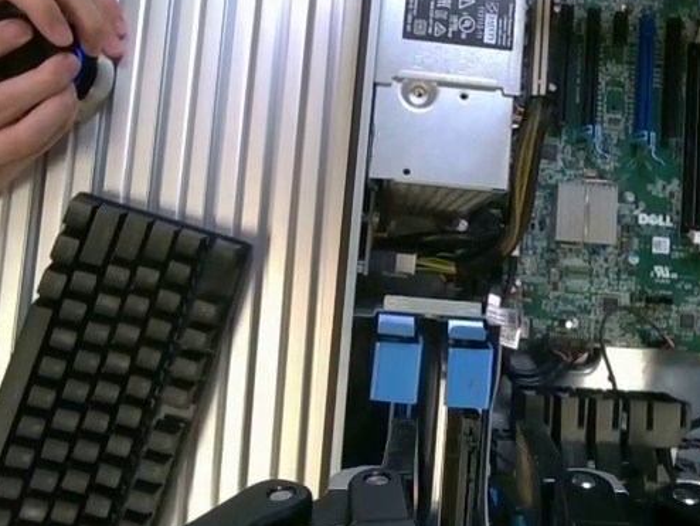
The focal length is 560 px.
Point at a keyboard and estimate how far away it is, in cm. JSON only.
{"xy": [99, 370], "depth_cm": 35.7}
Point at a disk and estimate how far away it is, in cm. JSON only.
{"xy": [468, 384], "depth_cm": 24.8}
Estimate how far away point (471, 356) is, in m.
0.249
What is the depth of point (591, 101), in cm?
40.0
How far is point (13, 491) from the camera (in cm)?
34.4
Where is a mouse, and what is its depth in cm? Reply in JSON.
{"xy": [88, 74], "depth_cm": 37.8}
